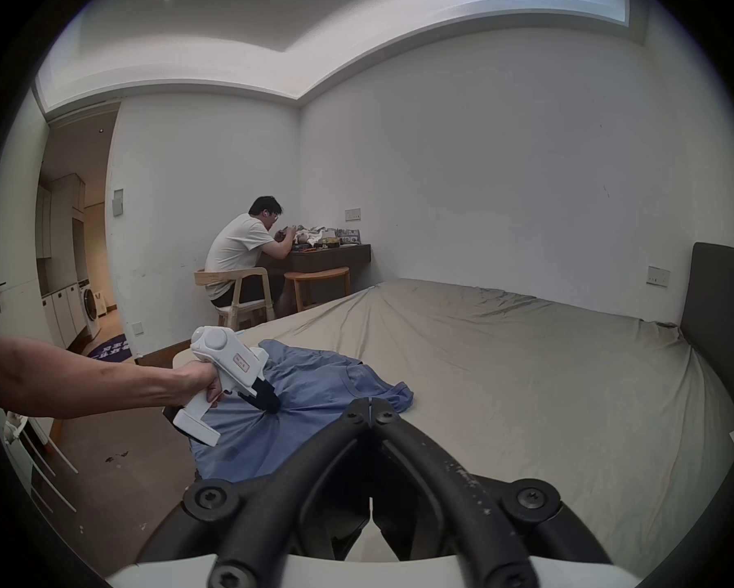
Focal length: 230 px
Query: When you look at this picture and think about how far things are from the camera, which would you say is nearer, pixel (335, 186) or pixel (324, 289)? Tell me briefly.
Result: Pixel (324, 289) sits closer.
Query: Estimate the camera's range to pixel (387, 199). Tell me briefly.
Result: The camera is 1.61 metres from pixel (387, 199).
Query: Estimate how far from the lens pixel (369, 130) is. Tell me briefly.
Result: Looks like 1.54 metres.
Query: If I'm looking through this camera, how far away is pixel (268, 156)? Tell me briefly.
Result: Around 1.89 metres.
Query: Along the viewing direction, how far away is pixel (291, 121)? Tell me briefly.
Result: 1.96 metres, roughly.
Query: What's the distance from my viewpoint to pixel (265, 265)? Tell me briefly.
Result: 1.61 metres.
